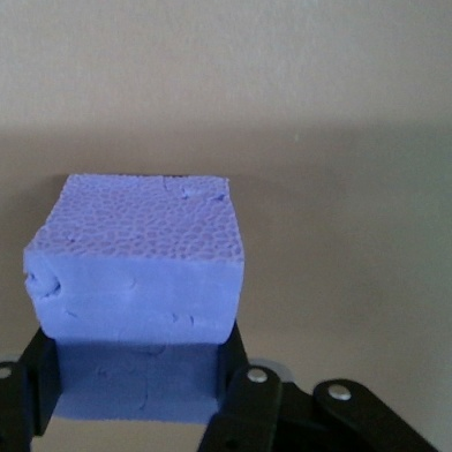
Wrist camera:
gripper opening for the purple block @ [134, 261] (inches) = 2.4
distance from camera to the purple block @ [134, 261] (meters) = 0.124
